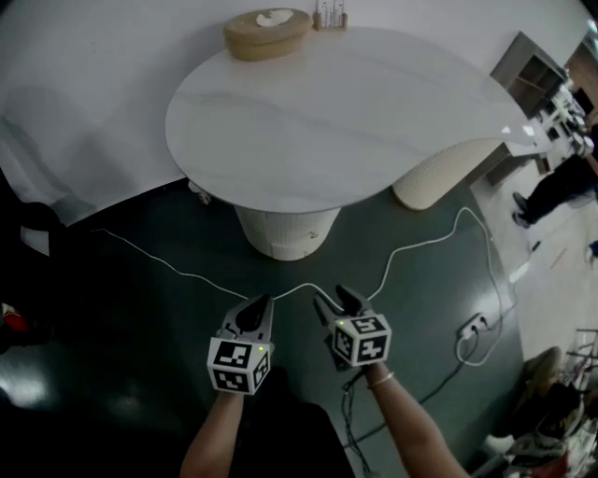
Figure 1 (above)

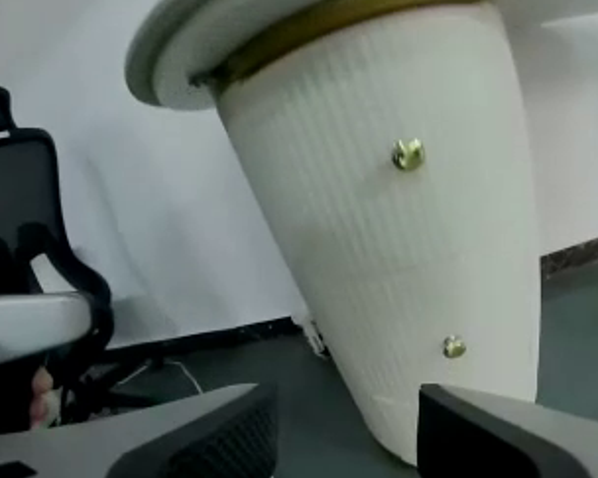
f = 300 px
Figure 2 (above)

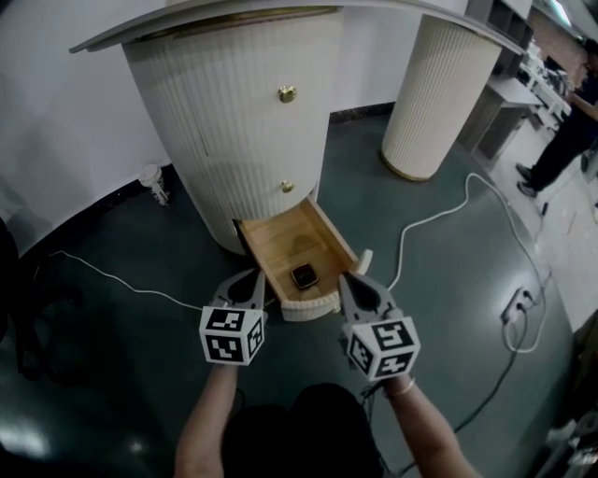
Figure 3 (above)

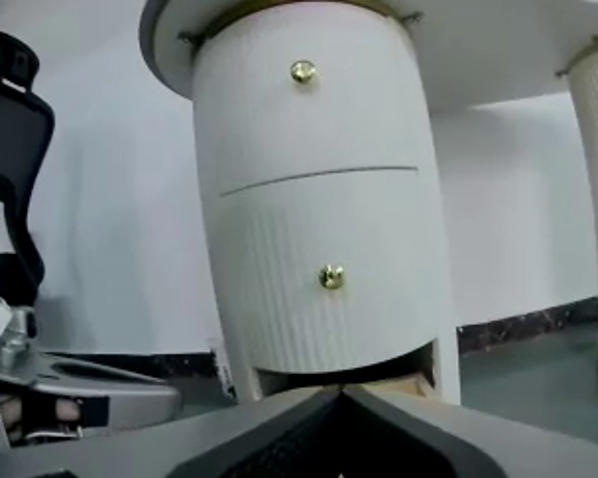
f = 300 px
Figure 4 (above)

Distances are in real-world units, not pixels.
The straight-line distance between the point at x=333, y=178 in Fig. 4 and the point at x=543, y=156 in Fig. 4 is 81.9 centimetres.
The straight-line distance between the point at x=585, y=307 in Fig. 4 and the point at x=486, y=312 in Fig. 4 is 35.5 centimetres.
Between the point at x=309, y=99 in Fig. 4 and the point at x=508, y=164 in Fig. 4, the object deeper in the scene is the point at x=508, y=164 in Fig. 4.
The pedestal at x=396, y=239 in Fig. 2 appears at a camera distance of 27.1 centimetres.
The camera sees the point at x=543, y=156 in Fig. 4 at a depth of 69.3 centimetres.
